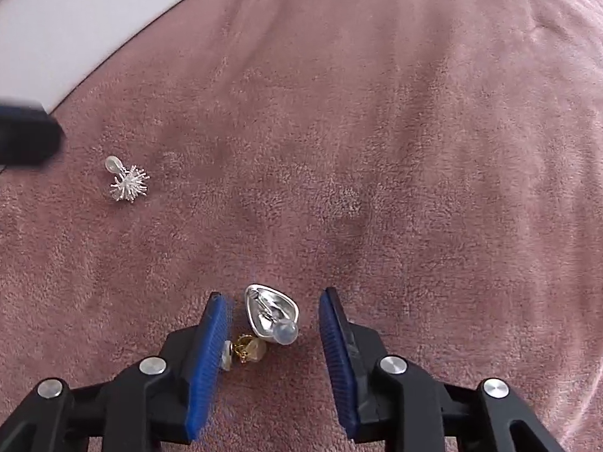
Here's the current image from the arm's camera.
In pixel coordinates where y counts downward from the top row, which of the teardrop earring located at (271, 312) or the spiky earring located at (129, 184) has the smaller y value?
the spiky earring

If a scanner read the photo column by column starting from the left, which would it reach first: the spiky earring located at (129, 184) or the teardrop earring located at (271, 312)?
the spiky earring

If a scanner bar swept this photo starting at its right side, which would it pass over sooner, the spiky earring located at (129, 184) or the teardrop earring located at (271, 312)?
the teardrop earring

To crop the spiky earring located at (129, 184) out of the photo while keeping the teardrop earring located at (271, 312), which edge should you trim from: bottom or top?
top

